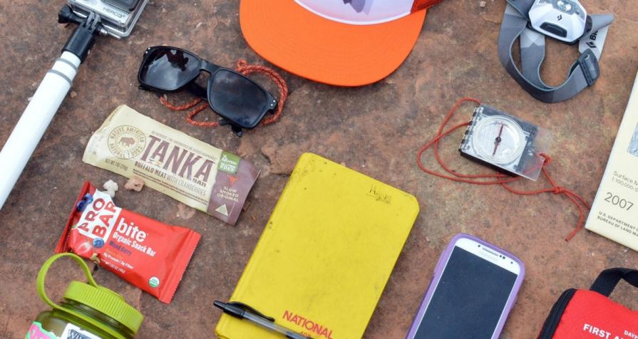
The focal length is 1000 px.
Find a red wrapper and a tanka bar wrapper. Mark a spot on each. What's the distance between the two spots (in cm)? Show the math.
Red wrapper: at (128, 243), depth ≈ 97.5 cm
Tanka bar wrapper: at (172, 163), depth ≈ 99.4 cm
Difference across the image ≈ 8.8 cm
Depth difference = 99.4 - 97.5 = 1.9 cm
Distance = √(difference across the image² + depth difference²) = √(8.8² + 1.9²) = 9.0 cm
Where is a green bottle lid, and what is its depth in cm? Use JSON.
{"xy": [105, 303], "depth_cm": 88.8}
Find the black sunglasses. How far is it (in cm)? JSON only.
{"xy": [219, 90], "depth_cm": 99.7}
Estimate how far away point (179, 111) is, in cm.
101.0
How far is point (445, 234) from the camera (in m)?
0.992
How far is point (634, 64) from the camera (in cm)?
103.3
